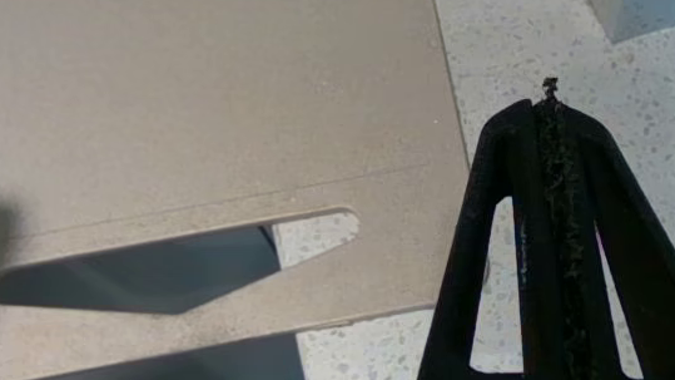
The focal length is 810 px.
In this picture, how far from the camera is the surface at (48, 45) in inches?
16.1 inches
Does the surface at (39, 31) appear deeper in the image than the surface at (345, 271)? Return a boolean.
true
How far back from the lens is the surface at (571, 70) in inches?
14.3 inches
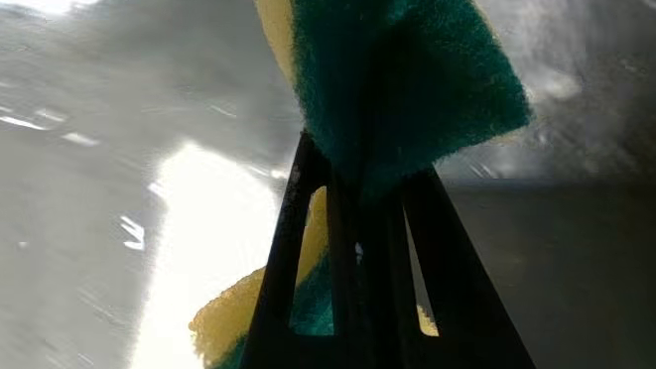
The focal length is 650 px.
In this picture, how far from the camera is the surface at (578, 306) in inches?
14.6 inches
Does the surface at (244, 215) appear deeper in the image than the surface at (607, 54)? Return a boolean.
false
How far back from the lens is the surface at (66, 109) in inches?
8.2 inches
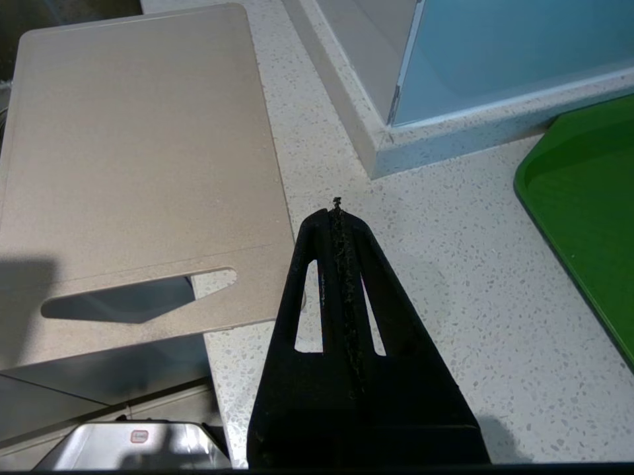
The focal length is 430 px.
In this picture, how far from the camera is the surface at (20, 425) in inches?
34.2 inches
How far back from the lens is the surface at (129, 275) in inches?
12.9 inches
